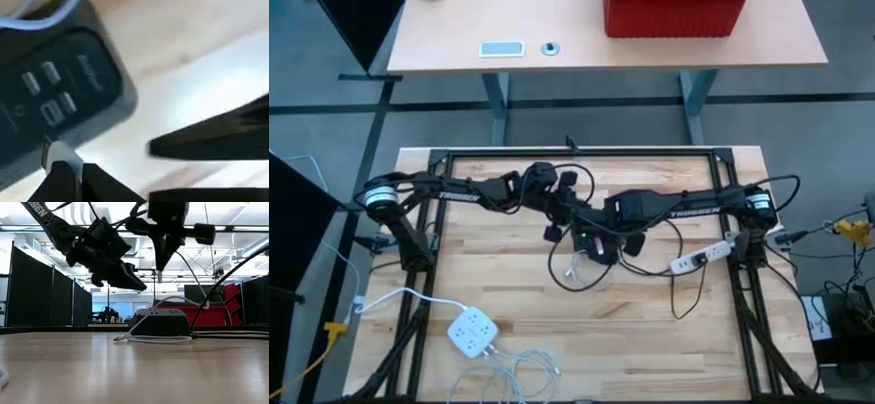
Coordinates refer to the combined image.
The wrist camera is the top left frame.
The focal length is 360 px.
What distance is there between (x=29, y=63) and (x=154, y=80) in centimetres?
13.2

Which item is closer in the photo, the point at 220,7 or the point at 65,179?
the point at 65,179

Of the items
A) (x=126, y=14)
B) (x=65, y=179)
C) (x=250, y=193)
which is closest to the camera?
(x=65, y=179)

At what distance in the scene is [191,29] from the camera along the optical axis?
0.293 m

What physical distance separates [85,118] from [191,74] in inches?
5.42

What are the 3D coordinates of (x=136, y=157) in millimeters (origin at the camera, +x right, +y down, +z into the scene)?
(0, 50, 330)

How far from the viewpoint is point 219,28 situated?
1.005ft

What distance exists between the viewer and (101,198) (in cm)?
8.0

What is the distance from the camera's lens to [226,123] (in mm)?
166

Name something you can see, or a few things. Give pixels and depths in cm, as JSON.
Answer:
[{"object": "black power hub", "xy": [17, 114], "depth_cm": 18.6}]

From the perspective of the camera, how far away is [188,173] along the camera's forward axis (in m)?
0.375

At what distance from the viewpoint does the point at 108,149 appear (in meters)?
0.308

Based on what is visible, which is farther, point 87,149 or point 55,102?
point 87,149

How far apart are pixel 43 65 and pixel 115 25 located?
0.085 meters

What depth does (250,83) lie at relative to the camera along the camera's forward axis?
35.4 centimetres

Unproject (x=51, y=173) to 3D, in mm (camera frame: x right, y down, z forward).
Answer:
(-22, 19, 92)

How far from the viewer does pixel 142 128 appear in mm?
317

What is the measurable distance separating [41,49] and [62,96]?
0.028 meters
